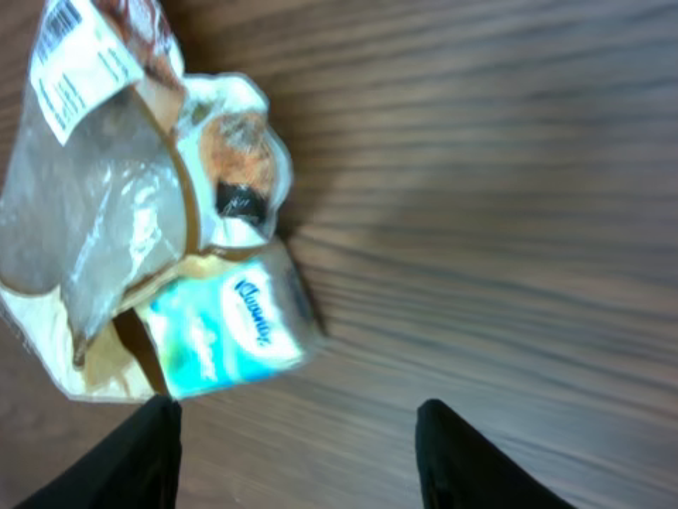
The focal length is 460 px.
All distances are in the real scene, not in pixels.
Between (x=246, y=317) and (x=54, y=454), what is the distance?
251 millimetres

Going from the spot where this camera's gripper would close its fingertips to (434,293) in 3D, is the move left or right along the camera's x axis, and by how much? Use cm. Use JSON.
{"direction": "right", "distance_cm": 4.2}

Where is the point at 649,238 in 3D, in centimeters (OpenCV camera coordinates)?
(9.6, -0.5, 14.7)

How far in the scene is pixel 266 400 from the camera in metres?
0.225

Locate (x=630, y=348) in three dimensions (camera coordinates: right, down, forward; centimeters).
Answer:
(9.7, 3.1, 15.8)

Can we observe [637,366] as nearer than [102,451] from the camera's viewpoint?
No

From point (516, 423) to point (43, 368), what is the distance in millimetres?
289

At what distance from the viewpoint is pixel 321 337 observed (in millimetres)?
202

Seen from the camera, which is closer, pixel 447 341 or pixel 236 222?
pixel 236 222

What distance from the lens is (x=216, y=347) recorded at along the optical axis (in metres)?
0.186

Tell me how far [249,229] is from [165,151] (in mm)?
38

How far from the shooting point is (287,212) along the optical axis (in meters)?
0.192

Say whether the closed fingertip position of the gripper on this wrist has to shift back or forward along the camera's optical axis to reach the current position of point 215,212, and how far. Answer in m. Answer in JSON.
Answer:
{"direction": "forward", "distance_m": 0.057}

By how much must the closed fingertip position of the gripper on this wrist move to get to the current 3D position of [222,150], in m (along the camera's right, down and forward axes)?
(-0.032, -0.069, 0.055)

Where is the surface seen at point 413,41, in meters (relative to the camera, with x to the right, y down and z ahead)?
(0.025, -0.072, 0.156)

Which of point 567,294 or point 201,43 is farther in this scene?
point 201,43

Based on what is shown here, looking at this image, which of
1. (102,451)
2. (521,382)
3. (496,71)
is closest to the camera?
(102,451)

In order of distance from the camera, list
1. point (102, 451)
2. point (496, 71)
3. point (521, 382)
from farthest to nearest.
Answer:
point (521, 382) > point (496, 71) > point (102, 451)

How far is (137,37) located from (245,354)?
122mm

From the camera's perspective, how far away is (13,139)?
9.61 inches

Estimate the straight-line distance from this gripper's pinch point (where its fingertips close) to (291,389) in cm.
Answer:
12.6

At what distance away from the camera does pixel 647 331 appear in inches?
6.08

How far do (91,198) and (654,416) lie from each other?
20.8 cm

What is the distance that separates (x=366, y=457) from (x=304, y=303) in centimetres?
8.0

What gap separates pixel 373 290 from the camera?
18.7 cm

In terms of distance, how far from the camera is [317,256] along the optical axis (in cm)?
19.2

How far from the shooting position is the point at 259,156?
0.150 m
